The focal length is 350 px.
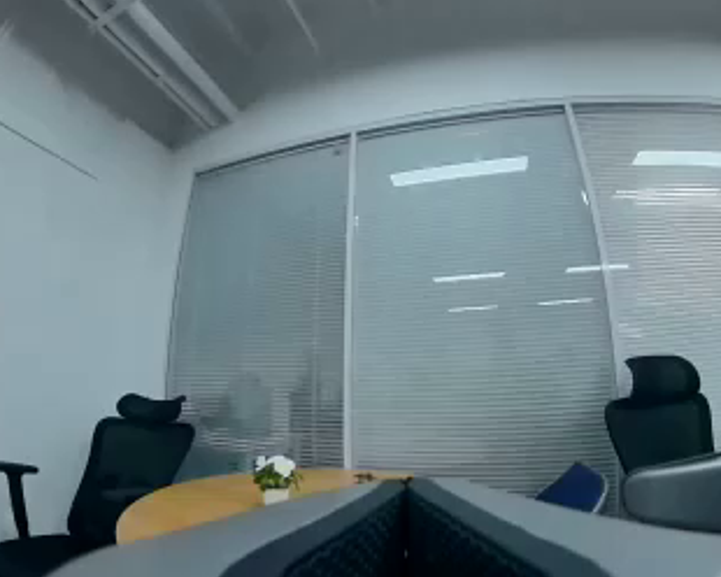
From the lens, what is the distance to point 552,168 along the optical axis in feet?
4.77

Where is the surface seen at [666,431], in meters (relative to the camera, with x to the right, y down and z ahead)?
(1.043, 0.488, 0.876)

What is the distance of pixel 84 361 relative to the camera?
1.51 meters

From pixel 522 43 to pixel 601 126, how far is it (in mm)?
739

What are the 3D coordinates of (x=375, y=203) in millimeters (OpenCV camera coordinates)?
(70, -419, 1699)

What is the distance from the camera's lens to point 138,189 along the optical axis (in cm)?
198.3

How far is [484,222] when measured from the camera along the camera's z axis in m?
1.49

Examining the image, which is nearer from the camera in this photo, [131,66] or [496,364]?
[496,364]

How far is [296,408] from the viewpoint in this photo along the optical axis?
61.09 inches

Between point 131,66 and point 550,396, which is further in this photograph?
point 131,66

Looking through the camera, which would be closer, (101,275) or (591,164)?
(591,164)

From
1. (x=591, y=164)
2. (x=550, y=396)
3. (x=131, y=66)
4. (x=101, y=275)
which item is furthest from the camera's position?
(x=131, y=66)

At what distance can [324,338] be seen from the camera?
1.60m

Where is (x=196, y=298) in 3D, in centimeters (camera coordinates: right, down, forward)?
(-92.6, 5.2, 191.4)

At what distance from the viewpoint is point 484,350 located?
1.35 metres

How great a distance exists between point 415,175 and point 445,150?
206 millimetres

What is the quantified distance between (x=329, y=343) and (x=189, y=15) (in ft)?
8.41

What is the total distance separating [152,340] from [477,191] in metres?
1.92

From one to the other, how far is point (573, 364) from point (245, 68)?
9.282ft

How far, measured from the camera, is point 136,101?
2008 mm

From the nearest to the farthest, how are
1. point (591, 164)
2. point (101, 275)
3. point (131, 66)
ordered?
point (591, 164) → point (101, 275) → point (131, 66)

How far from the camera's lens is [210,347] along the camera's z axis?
1.80 m

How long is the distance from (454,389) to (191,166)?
2137 mm
